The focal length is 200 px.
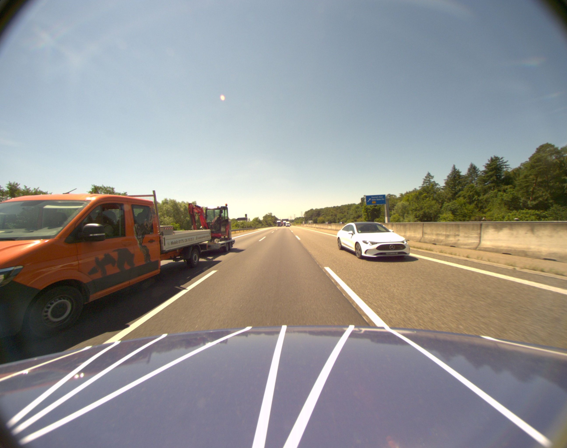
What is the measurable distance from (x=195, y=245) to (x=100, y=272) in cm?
370

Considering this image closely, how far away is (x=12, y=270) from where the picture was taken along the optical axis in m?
2.65

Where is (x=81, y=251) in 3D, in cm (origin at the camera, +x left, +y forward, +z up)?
(341, 334, -42)

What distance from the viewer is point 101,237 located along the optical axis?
11.6 feet

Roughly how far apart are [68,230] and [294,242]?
536 inches

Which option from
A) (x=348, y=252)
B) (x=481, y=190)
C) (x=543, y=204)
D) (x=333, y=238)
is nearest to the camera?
(x=348, y=252)

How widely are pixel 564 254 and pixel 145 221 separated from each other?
11.9 metres

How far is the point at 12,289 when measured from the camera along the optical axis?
264cm

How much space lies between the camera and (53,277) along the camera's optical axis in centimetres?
293

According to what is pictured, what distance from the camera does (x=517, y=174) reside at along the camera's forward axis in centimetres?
5815

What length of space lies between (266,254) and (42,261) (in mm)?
8321

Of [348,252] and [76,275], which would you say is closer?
[76,275]

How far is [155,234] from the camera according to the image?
5.28m

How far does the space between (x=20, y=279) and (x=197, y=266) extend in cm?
505

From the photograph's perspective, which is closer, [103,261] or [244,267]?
[103,261]

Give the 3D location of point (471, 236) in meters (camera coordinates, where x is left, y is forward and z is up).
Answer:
(-8.35, 8.89, -0.47)

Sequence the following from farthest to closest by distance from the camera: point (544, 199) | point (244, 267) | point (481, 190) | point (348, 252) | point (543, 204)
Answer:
1. point (481, 190)
2. point (544, 199)
3. point (543, 204)
4. point (348, 252)
5. point (244, 267)

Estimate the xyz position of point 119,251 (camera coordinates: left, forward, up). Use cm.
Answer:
(337, 408, -52)

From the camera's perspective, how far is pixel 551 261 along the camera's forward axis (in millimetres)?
6118

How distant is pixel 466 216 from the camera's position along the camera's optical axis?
6095 cm

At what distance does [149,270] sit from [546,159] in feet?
243

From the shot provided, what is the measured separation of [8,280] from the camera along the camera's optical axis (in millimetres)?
2578

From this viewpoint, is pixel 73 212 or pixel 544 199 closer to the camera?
pixel 73 212
